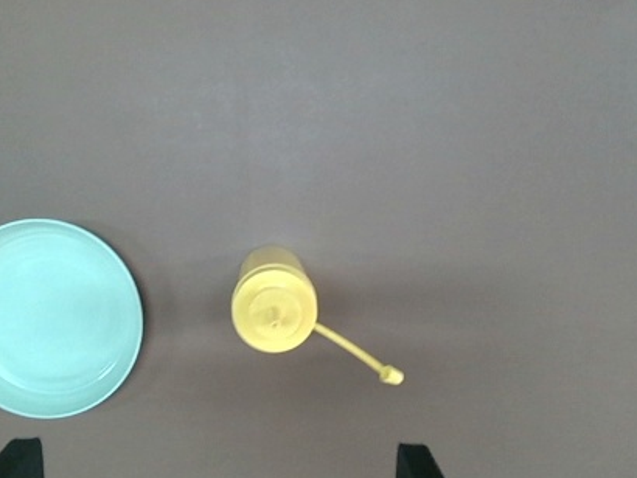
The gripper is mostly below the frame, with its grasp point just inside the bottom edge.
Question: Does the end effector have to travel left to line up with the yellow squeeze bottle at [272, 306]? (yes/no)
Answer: no

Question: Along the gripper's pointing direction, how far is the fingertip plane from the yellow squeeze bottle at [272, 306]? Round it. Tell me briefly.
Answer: The yellow squeeze bottle at [272, 306] is 0.26 meters ahead.

